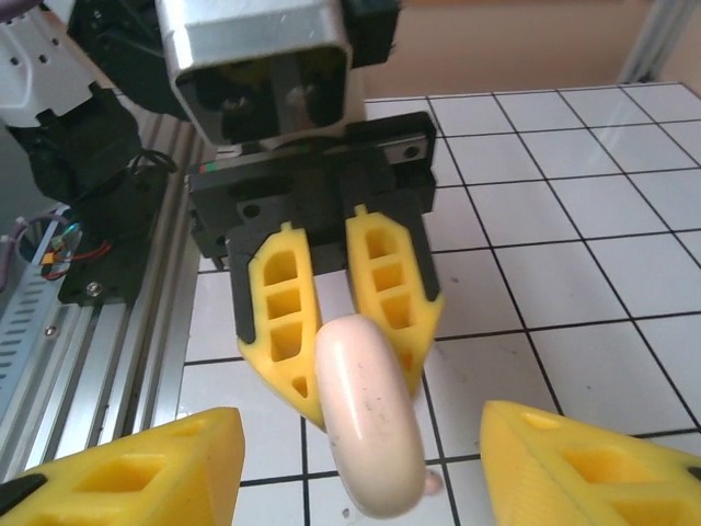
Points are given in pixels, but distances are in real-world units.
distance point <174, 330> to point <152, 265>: 8.4 cm
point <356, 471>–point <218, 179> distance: 10.3 cm
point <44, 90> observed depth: 32.0 cm
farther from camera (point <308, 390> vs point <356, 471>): point <308, 390>
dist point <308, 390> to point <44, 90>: 33.3 cm
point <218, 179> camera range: 14.9 cm
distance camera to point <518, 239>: 45.4 cm
